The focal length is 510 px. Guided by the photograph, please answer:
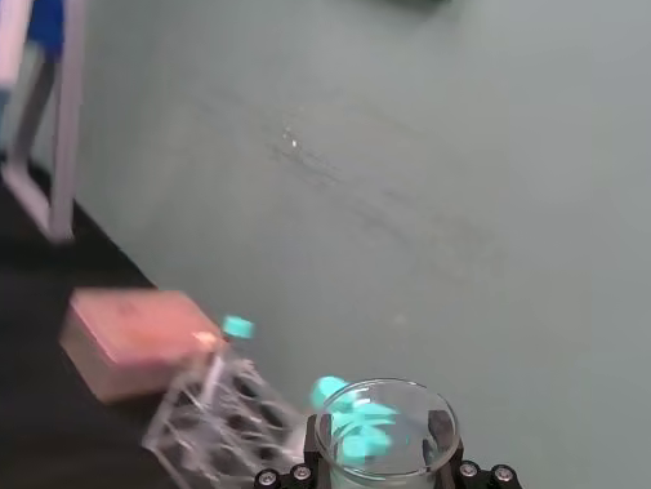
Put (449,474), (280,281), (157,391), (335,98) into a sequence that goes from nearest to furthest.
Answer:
(449,474), (157,391), (335,98), (280,281)

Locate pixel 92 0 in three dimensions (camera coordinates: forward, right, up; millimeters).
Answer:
(1240, -562, 588)

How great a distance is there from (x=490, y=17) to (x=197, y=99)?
0.600 m

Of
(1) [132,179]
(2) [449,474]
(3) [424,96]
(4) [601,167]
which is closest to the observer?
(2) [449,474]

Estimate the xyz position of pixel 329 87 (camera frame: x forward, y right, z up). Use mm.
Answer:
(818, 7, 253)

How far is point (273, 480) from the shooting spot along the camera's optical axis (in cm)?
13.1

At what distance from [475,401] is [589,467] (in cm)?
16.0

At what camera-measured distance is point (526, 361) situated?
65.4cm

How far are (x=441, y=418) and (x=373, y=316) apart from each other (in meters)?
0.659

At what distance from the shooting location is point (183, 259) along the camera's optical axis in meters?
1.098

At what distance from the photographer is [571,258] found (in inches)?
24.03

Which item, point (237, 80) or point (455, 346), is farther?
point (237, 80)

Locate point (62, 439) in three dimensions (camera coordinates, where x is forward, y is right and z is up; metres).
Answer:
(0.414, -0.213, -0.158)

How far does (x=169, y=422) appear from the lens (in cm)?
44.1

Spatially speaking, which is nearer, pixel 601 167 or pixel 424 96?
pixel 601 167

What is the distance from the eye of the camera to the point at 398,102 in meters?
0.741

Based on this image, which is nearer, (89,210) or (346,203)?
(346,203)

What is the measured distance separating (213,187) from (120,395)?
614 mm

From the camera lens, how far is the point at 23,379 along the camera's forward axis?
0.467 meters

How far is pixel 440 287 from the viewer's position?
2.376ft

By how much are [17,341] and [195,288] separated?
566 millimetres

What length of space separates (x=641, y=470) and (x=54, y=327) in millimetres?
690

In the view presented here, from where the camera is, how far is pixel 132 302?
0.514 metres
